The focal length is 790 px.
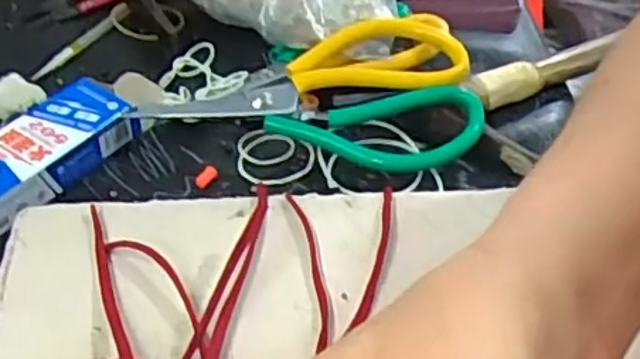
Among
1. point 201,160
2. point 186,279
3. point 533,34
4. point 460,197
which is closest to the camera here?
point 186,279

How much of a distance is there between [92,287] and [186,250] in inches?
1.76

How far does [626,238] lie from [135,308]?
0.213 m

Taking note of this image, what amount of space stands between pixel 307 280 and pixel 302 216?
3.7 centimetres

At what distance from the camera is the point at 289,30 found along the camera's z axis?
49.3 centimetres

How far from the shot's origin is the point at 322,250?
36.3cm

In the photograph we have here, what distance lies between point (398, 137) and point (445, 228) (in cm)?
10.6

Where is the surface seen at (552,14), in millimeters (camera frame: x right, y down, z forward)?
(551, -390, 1881)

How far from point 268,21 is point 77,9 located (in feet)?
0.484

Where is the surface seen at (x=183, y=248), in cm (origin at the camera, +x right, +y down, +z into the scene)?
(-6.3, 3.2, 36.7)

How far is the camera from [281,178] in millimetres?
437

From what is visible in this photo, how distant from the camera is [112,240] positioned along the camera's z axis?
36.1cm

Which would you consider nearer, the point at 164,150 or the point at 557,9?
the point at 164,150

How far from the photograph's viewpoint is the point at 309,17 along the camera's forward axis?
1.587ft

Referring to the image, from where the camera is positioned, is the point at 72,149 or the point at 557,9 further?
the point at 557,9

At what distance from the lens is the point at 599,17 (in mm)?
1937

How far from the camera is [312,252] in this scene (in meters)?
0.363

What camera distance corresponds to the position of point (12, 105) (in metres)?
0.469

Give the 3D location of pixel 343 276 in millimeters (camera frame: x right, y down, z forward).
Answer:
(10, 43, 354)

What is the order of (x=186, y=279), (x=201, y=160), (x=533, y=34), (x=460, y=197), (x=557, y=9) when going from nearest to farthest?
(x=186, y=279) < (x=460, y=197) < (x=201, y=160) < (x=533, y=34) < (x=557, y=9)

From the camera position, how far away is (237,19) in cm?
52.5

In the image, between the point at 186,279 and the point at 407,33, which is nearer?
the point at 186,279

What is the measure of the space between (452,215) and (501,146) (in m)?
0.085
